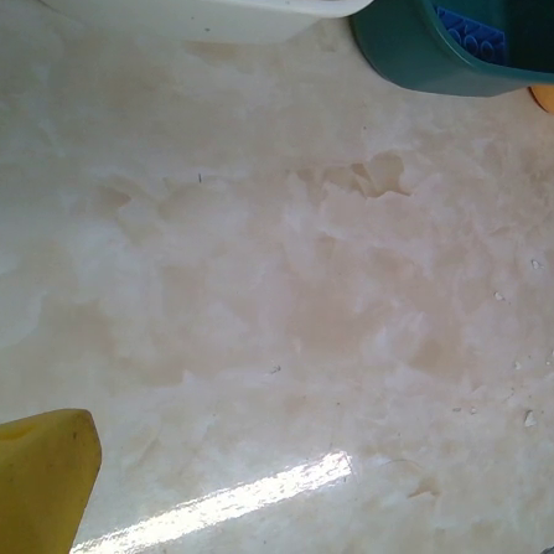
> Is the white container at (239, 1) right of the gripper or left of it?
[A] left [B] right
A
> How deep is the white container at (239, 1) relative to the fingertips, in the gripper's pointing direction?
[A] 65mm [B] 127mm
B
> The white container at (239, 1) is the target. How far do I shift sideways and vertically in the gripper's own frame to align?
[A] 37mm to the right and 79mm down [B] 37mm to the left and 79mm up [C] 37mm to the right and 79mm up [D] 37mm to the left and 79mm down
B
